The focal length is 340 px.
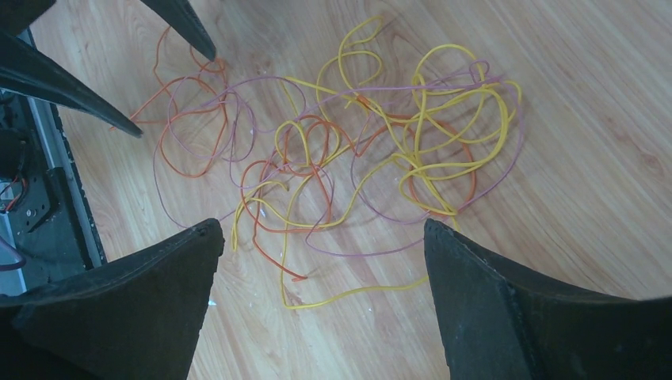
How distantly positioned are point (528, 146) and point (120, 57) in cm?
41.3

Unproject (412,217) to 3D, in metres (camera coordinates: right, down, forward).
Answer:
(0.054, 0.020, 0.231)

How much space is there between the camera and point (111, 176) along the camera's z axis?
0.377 metres

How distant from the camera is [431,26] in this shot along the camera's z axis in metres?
0.230

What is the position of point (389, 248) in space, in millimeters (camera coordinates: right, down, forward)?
(40, 43, 238)

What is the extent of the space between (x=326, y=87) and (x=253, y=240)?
0.457 feet

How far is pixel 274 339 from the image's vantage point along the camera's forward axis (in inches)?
10.87

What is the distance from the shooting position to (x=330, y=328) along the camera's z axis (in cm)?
25.5

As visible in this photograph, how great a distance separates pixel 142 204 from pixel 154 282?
298 millimetres

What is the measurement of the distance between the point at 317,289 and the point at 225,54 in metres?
0.223

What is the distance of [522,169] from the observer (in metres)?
0.204

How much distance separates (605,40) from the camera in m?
0.188

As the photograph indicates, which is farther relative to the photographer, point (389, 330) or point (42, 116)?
point (42, 116)

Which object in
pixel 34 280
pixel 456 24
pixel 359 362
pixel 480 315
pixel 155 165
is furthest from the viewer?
pixel 34 280

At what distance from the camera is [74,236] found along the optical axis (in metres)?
0.397

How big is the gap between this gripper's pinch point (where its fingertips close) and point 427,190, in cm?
10.6

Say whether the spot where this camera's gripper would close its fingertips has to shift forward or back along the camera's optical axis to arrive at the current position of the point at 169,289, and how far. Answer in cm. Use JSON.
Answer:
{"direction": "back", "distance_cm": 4.6}

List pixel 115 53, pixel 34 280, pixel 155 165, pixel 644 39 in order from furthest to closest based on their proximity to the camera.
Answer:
pixel 34 280 > pixel 115 53 > pixel 155 165 > pixel 644 39

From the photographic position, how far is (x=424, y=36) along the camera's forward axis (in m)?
0.232

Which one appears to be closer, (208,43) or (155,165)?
(208,43)

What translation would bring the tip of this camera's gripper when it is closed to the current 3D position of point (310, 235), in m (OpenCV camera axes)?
(-0.011, 0.019, 0.116)

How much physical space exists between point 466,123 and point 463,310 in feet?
0.490

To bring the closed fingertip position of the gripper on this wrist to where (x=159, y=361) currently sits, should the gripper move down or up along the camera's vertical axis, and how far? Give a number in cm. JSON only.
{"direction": "down", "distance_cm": 3.2}

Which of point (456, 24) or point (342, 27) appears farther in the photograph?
point (342, 27)

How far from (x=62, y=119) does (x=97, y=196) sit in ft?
0.415

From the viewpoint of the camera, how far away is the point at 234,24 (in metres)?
0.306

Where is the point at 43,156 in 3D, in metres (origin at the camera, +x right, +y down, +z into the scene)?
(-0.371, -0.041, 0.432)
